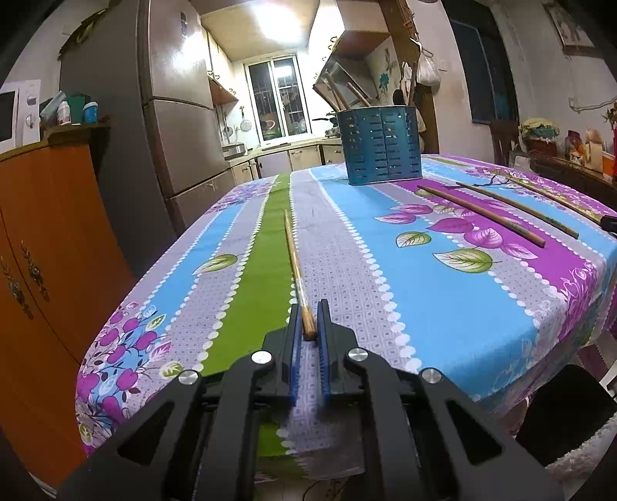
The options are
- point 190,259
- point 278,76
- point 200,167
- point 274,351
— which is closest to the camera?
point 274,351

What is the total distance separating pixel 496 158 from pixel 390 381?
2.066 metres

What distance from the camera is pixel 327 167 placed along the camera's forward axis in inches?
27.34

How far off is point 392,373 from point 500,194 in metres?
0.351

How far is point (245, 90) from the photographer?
275.1 centimetres

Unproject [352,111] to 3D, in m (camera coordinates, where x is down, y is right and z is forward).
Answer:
(-0.248, 0.073, 0.352)

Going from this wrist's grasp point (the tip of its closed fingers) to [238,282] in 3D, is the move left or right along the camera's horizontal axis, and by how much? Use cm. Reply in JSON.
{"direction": "left", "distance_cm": 5.7}

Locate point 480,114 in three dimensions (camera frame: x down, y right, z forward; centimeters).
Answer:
(-107.3, 129.8, 120.7)

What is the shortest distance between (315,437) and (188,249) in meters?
0.277

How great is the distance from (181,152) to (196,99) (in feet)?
1.101

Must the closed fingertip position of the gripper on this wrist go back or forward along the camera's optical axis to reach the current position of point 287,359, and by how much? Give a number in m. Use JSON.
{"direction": "back", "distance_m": 0.050}

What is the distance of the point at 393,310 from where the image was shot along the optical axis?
0.408 feet

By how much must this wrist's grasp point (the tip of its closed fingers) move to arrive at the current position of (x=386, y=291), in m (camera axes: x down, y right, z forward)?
(-0.012, 0.048, 0.010)

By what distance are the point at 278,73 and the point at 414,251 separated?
3.801 m

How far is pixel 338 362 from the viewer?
0.254 ft

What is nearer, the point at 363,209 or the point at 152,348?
the point at 152,348

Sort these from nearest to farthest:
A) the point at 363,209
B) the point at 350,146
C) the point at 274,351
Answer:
the point at 274,351 → the point at 363,209 → the point at 350,146

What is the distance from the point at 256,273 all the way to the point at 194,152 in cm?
84.5

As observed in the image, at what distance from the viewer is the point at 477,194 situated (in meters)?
0.272

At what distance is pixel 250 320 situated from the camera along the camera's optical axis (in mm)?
140

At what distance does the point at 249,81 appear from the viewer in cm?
272.4

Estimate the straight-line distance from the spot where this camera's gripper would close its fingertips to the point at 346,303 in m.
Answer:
0.025

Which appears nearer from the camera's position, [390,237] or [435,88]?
[390,237]

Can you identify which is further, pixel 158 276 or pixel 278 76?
pixel 278 76

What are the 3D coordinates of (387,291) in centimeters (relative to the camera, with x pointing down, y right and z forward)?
(2.3, 4.8, 14.0)

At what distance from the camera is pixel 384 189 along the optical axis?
1.171 feet

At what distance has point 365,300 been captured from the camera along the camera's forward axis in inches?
5.41
